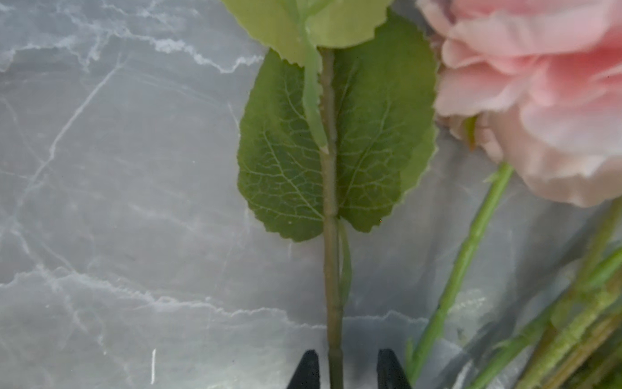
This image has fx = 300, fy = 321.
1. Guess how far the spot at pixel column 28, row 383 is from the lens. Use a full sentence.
In this image, the depth of the spot at pixel column 28, row 383 is roughly 0.128 m.
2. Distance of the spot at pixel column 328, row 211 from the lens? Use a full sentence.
The estimated depth of the spot at pixel column 328, row 211 from the camera is 0.090 m.
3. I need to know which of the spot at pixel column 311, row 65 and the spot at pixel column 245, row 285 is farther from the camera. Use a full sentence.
Between the spot at pixel column 311, row 65 and the spot at pixel column 245, row 285, the object deeper in the scene is the spot at pixel column 245, row 285.
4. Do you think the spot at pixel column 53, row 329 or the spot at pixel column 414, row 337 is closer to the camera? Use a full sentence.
Between the spot at pixel column 53, row 329 and the spot at pixel column 414, row 337, the one closer to the camera is the spot at pixel column 414, row 337.
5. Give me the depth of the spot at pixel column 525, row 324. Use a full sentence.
By my estimate, the spot at pixel column 525, row 324 is 0.093 m from the camera.
